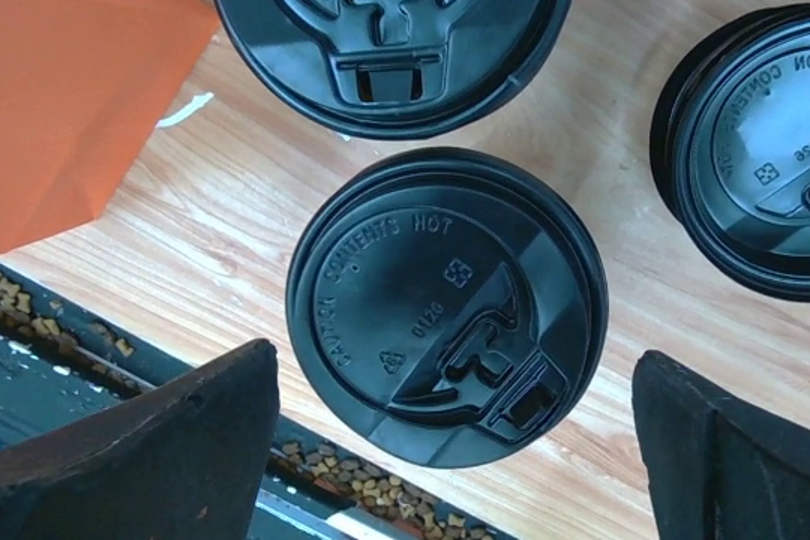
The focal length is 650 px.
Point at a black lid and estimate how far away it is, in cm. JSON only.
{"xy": [395, 18], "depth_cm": 14.9}
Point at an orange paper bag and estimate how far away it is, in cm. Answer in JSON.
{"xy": [29, 33], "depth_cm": 17.0}
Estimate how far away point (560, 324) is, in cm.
16.6
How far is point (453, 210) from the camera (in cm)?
16.1
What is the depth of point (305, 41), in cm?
14.5
